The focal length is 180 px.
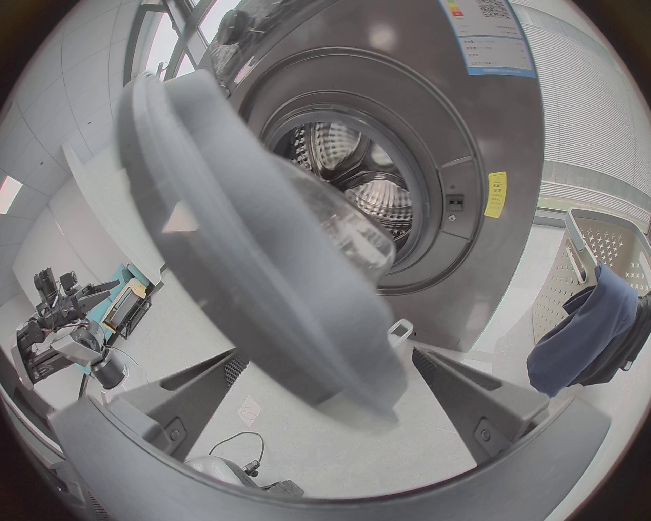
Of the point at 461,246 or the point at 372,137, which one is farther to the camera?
the point at 461,246

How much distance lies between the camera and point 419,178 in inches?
7.11

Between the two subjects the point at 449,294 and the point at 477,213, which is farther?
the point at 449,294

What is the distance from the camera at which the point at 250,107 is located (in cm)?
20.9

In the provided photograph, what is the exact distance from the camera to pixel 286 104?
0.616ft

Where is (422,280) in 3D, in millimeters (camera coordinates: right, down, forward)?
(173, 36, 289)

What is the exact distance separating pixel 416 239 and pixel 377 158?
331mm

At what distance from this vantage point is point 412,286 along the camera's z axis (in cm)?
31.4

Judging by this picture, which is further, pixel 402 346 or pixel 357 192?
pixel 357 192

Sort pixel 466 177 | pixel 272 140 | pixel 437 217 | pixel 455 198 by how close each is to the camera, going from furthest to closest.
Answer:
pixel 272 140
pixel 437 217
pixel 455 198
pixel 466 177

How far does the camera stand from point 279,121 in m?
0.213

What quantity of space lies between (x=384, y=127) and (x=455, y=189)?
105mm

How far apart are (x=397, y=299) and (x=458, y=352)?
0.288m

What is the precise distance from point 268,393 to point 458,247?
70.2 centimetres

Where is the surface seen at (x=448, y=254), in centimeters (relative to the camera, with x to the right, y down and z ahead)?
(17.8, -0.8, 22.6)

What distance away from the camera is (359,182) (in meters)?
0.538

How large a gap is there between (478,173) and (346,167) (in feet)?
1.475

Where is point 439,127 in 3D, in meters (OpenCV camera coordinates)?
(0.111, -0.130, 0.128)

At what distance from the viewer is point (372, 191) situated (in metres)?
0.536

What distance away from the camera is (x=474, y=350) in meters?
0.386

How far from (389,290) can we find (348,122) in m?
0.315

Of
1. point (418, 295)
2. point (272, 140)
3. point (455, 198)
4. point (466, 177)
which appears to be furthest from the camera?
point (418, 295)

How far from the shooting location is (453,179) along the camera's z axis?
156 millimetres
